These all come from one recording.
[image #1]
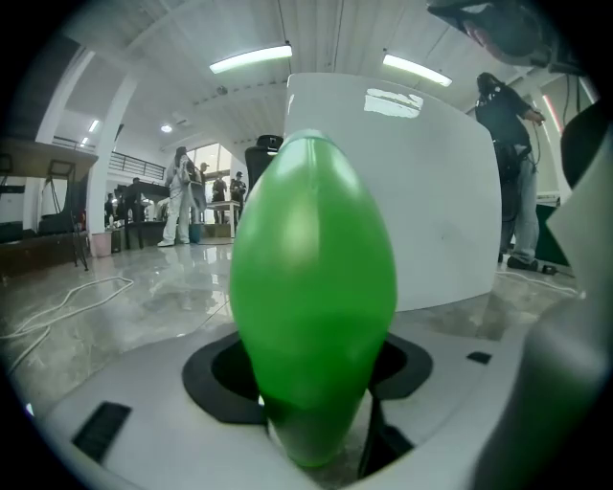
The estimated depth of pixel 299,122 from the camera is 0.24 metres.
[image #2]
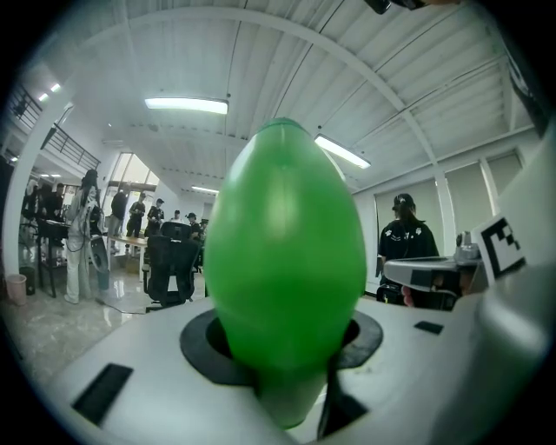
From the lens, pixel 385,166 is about 2.29 metres away.
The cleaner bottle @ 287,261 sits 0.05 metres from the camera.
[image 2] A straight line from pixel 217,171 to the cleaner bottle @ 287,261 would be 4.06 metres long.
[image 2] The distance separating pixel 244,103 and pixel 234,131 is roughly 0.63 metres.
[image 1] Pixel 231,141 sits 3.53 metres from the camera.
